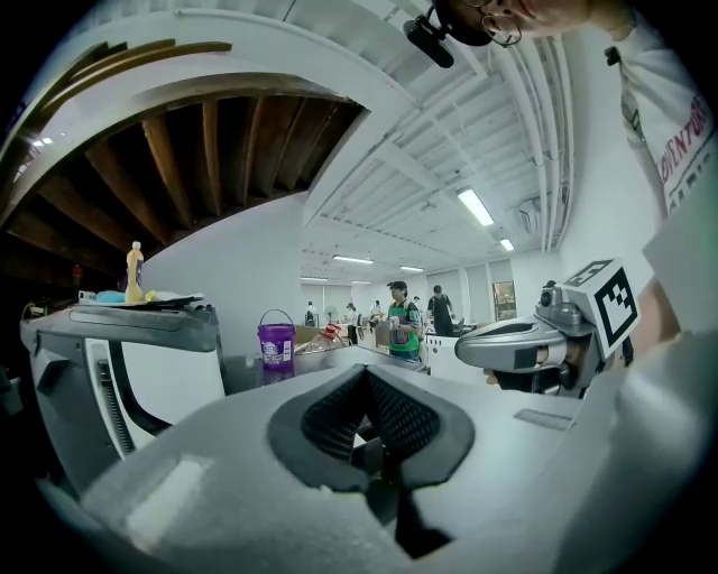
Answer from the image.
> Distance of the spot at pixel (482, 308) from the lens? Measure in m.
The camera is 4.116 m from the spot at pixel (482, 308).
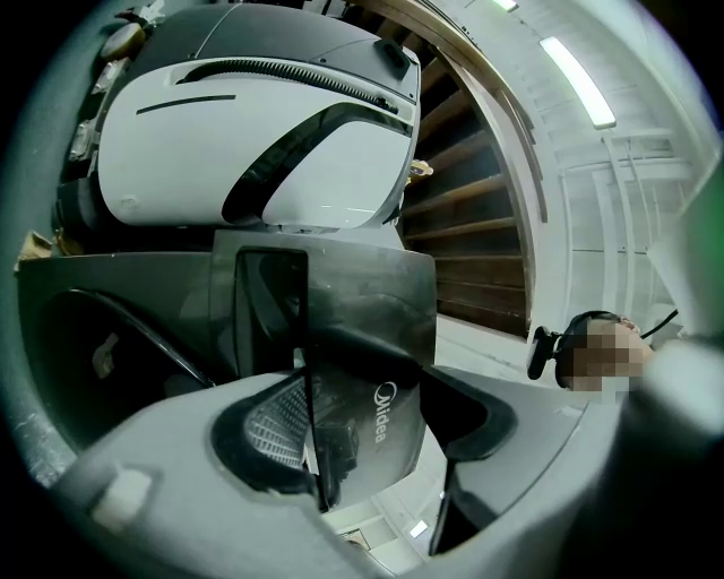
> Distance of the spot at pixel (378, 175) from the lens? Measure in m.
The camera is 0.387 m from the spot at pixel (378, 175).
